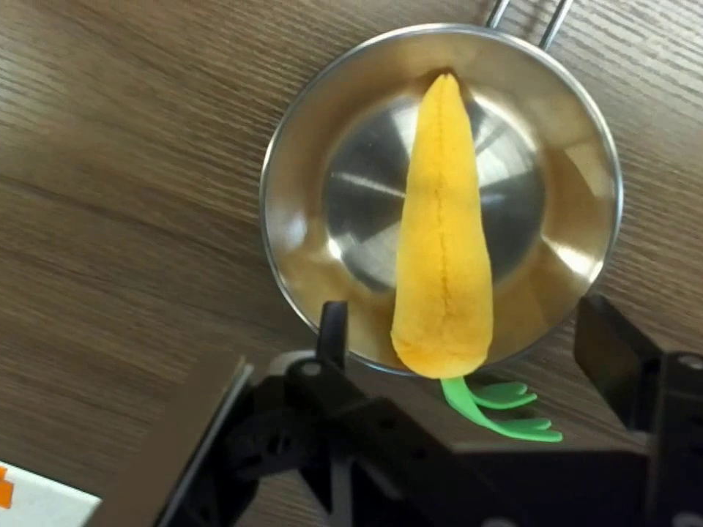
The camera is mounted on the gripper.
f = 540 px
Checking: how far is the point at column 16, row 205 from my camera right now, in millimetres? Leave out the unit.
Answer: 253
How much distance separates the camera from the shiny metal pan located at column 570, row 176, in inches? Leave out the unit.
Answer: 8.2
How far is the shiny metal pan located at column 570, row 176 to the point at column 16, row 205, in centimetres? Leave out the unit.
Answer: 24.4
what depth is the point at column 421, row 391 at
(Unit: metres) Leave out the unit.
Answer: 0.261
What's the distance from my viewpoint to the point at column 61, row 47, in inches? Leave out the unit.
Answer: 9.0
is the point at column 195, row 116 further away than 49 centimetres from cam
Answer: no
